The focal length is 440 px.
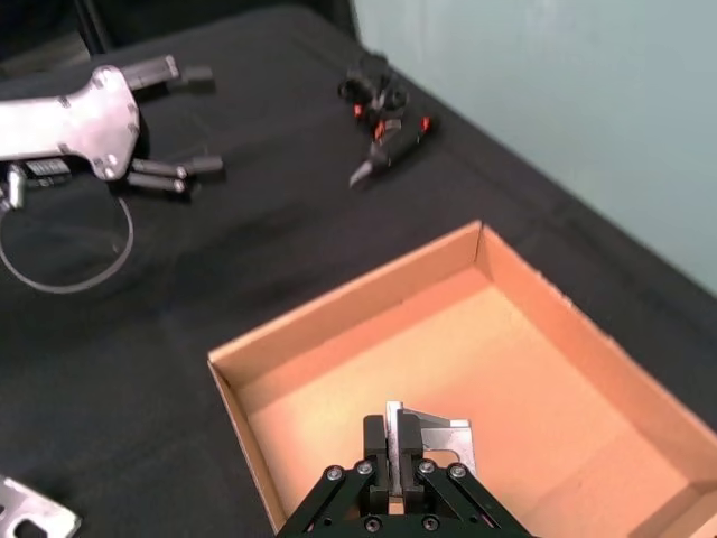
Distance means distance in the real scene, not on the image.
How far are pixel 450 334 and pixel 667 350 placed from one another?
5.36 inches

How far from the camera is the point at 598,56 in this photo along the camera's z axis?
57.6 centimetres

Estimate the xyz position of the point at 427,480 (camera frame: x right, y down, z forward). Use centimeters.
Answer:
(2.0, 6.1, 12.8)

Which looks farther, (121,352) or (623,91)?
(623,91)

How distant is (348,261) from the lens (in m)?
0.35

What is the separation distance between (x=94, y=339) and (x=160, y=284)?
0.195 feet

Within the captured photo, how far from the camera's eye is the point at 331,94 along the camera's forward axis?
1.647 feet

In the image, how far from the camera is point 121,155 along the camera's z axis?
27.4cm

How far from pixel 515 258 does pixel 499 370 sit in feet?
0.24

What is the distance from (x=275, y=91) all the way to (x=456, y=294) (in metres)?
0.34

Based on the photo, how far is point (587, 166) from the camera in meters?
0.67

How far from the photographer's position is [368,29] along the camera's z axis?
1060 millimetres

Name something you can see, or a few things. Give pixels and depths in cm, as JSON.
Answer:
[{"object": "silver metal angle iron", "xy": [439, 435], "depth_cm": 15.3}]

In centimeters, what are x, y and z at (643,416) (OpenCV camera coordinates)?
(15.9, 8.1, 24.2)

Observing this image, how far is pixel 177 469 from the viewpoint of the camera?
0.833 feet

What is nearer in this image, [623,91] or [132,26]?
[623,91]

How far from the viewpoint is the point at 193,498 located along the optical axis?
0.798 feet
